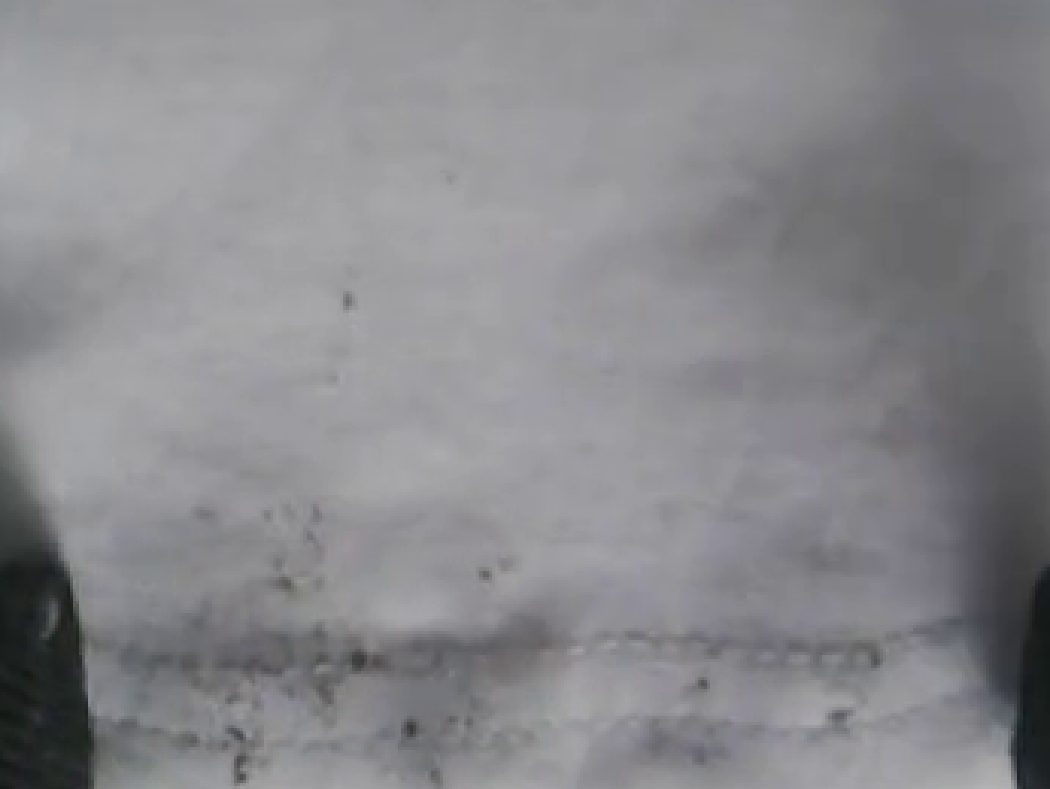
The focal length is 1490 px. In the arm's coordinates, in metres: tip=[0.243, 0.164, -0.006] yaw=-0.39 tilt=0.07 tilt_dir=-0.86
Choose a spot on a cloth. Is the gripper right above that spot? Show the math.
Cloth: pixel (572, 153)
Spot straight below the gripper: (561, 663)
Offset right in the image ≈ 0.000 m
Offset up in the image ≈ 0.042 m
Image right, in the arm's axes = (cos(yaw), sin(yaw)) = (cos(-0.39), sin(-0.39)) = (0.925, -0.380)
Image up, in the arm's axes = (-sin(yaw), cos(yaw)) = (0.380, 0.925)
Move = offset right × image right + offset up × image up = 0.000 × (0.925, -0.380) + 0.042 × (0.380, 0.925) = (0.016, 0.039) m
Target = tip + move = (0.243, 0.164) + (0.016, 0.039) = (0.259, 0.203) m
Length of the move = √(0.016² + 0.039²) = 0.042 m
Lined up (within 0.02 m)? 0.042 ≥ 0.02, so no
